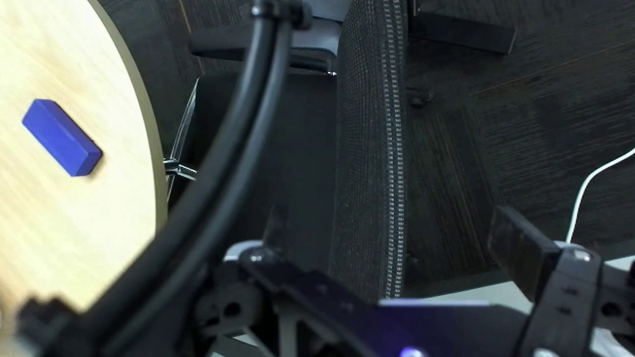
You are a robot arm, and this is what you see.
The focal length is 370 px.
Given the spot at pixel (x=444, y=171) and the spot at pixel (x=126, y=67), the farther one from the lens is the spot at pixel (x=444, y=171).
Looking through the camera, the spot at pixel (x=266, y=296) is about 0.10 m away.
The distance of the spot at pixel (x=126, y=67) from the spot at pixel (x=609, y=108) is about 1.18 m.
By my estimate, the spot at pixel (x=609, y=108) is 1.01 m from the camera.
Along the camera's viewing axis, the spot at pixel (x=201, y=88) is 0.80 m out.
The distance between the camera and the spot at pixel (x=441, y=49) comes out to 1.12 m.
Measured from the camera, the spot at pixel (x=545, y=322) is 0.08 m away.
